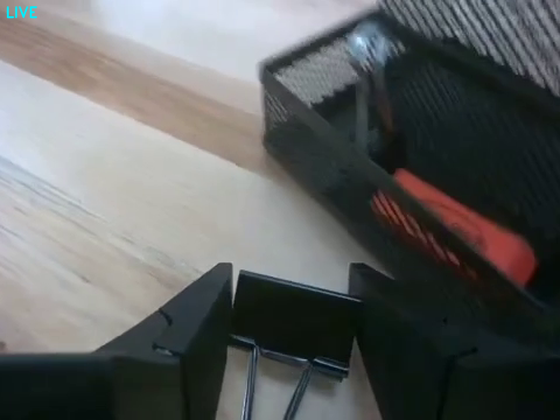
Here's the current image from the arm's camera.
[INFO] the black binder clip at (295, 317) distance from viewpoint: 10.0 cm
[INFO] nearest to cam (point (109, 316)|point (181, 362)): point (181, 362)
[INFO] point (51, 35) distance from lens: 20.4 cm
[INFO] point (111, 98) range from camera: 17.4 cm
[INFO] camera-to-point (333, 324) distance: 9.8 cm
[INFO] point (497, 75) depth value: 14.4 cm
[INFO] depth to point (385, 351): 8.3 cm
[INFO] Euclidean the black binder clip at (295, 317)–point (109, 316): 6.2 cm
